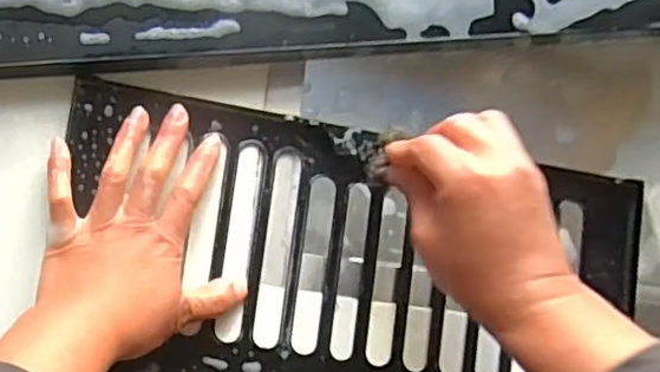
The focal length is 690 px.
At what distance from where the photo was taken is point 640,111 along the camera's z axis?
84.1cm

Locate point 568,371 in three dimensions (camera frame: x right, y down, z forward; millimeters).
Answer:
(108, 90, 366)

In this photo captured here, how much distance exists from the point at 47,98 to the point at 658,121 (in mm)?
658

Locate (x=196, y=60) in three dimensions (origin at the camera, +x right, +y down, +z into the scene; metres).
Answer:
(-0.089, -0.081, 0.453)

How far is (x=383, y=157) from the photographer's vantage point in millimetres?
453

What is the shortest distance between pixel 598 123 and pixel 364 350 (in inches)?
18.13

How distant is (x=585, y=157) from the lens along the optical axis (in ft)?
2.625

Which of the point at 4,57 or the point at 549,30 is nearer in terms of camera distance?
the point at 4,57

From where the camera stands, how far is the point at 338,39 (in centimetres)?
49.2

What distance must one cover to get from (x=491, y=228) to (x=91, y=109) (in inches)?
9.51

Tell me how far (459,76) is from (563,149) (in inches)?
5.19

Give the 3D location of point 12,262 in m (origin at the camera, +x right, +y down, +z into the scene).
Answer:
(-0.193, 0.046, 0.389)

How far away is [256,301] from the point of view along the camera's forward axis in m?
0.441

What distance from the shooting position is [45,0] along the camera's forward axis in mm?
425

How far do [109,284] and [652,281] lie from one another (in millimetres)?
618

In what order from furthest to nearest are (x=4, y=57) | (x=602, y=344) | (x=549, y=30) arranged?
(x=549, y=30) → (x=4, y=57) → (x=602, y=344)

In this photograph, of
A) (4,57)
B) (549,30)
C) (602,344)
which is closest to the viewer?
(602,344)

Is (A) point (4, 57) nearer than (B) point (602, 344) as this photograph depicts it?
No

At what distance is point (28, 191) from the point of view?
0.399 metres

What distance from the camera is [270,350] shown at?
1.436ft

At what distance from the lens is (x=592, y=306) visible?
384 mm

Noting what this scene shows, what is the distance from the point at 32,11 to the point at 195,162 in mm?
143
